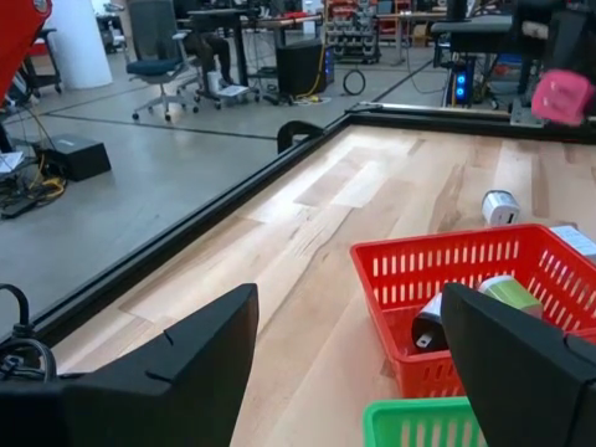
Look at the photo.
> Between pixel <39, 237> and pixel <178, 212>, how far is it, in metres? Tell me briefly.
Estimated: 0.7 metres.
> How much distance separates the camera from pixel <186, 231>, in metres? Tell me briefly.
I'd say 0.4 metres.
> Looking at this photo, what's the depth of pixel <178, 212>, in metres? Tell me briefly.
It's about 2.3 metres away.
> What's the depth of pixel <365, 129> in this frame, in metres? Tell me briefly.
Maybe 0.7 metres.
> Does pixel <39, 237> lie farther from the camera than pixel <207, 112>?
Nope
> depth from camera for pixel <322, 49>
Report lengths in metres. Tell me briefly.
It's 4.3 metres away.
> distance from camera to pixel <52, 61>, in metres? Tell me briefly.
That's 4.6 metres.
